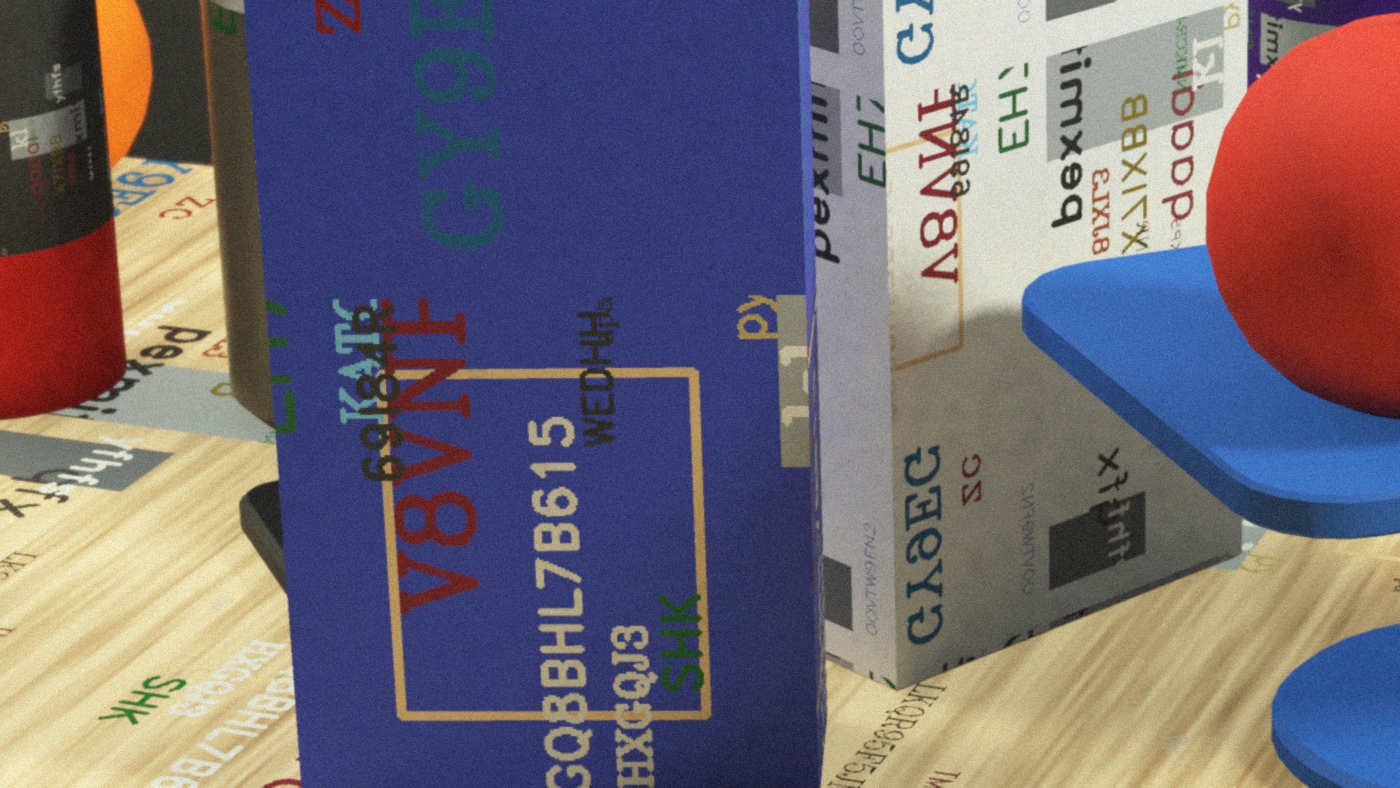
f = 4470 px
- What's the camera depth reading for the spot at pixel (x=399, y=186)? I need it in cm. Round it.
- 80 cm
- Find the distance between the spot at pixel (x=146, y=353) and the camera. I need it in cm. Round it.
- 108 cm
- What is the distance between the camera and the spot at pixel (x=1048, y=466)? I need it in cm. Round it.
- 90 cm
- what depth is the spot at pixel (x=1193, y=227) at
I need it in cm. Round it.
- 91 cm
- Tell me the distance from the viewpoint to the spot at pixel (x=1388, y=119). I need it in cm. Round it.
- 74 cm
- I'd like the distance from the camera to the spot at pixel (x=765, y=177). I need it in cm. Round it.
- 80 cm
